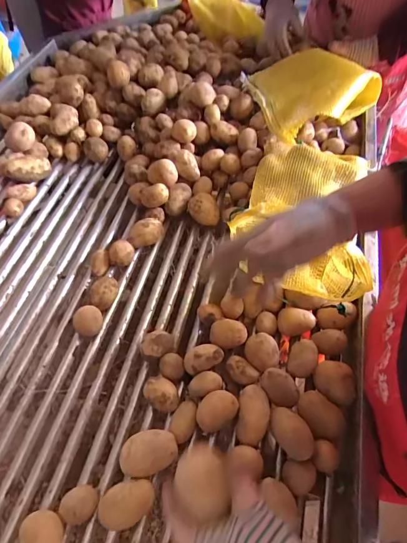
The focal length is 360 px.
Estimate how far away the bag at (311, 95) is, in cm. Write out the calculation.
Endpoints: (264, 117), (379, 74)
Physical span ≈ 28.7 cm
Apparent span = √((379 − 264)² + (117 − 74)²) = 123 px
Distance = focal length × physical span / apparent span = 360 × 28.7 / 123 = 84.0 cm
